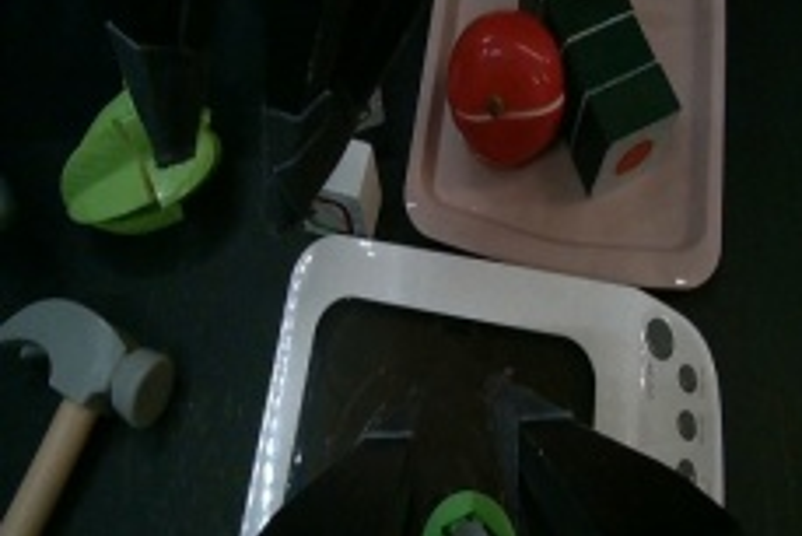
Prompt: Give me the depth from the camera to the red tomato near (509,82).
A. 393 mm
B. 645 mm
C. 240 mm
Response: C

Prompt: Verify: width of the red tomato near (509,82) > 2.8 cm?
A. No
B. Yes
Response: B

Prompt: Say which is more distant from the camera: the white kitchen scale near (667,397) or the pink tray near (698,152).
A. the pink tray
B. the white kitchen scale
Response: A

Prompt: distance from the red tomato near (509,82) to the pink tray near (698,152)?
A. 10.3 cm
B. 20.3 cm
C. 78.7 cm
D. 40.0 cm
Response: A

